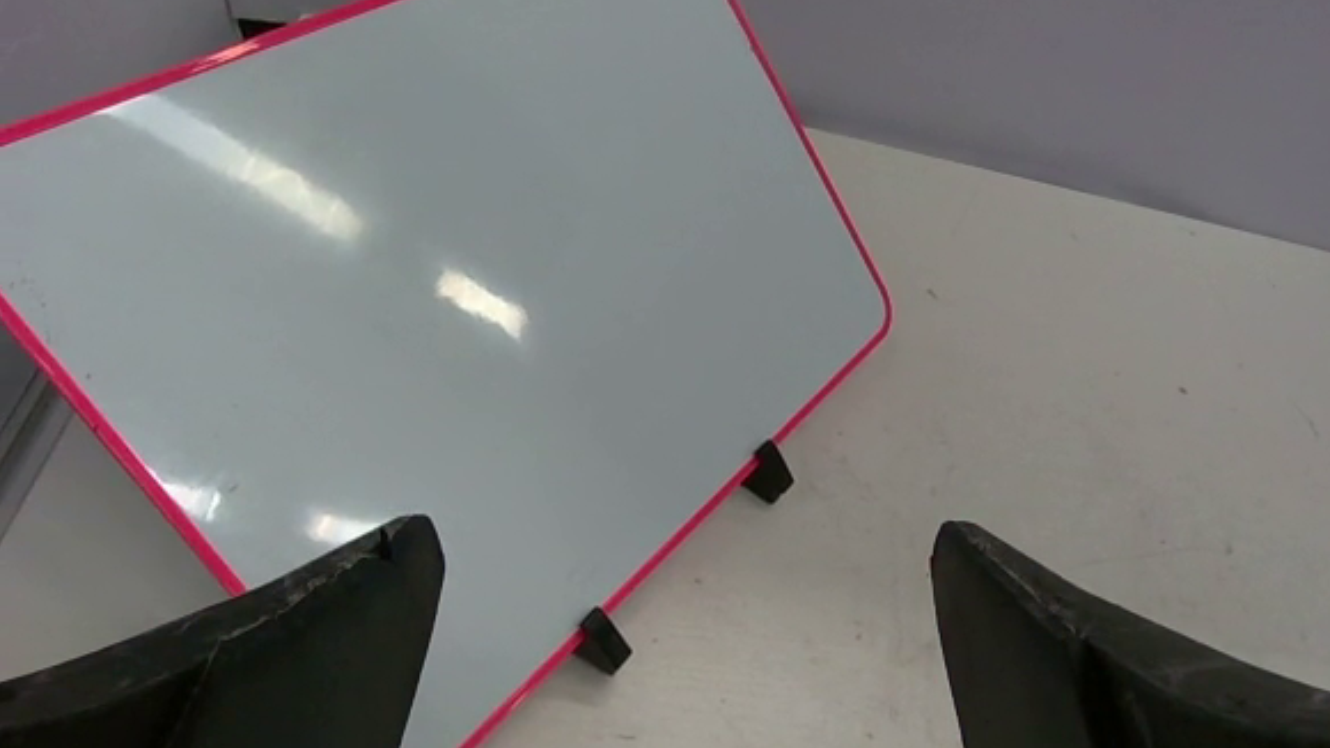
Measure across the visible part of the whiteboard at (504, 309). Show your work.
True span ≈ 29.8 cm
Edge pixels: (271, 35), (688, 526)
Apparent span = √((688 − 271)² + (526 − 35)²) = 644 px
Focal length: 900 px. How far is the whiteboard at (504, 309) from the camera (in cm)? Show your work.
Depth = focal length × true span / apparent span = 900 × 29.8 / 644 = 41.6 cm
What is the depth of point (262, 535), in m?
0.361
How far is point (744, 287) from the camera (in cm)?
52.8
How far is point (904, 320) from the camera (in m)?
0.655
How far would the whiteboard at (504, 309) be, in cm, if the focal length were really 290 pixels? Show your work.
Depth = focal length × true span / apparent span = 290 × 29.8 / 644 = 13.4 cm
